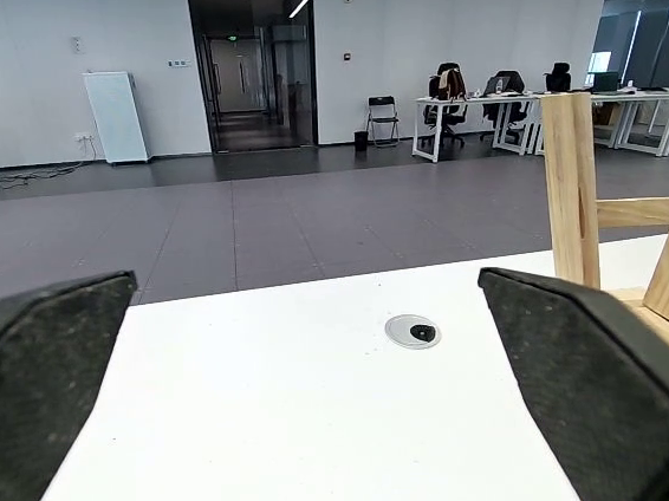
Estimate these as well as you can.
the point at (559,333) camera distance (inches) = 2.6
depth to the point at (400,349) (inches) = 15.4
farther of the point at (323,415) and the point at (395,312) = point at (395,312)
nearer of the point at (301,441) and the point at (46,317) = point at (46,317)
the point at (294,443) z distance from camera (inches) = 11.1
